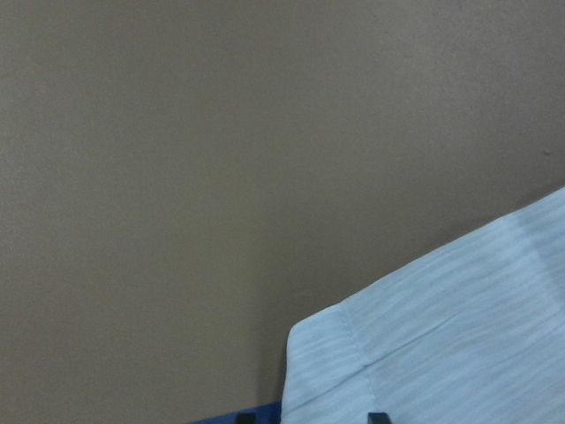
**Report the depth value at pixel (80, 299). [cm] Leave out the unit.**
17.3

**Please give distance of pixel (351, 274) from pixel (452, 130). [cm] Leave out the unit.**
8.2

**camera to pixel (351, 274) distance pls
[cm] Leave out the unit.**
17.5

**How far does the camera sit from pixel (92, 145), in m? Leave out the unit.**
0.190

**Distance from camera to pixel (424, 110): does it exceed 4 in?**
yes

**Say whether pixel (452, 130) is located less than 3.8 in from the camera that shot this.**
no

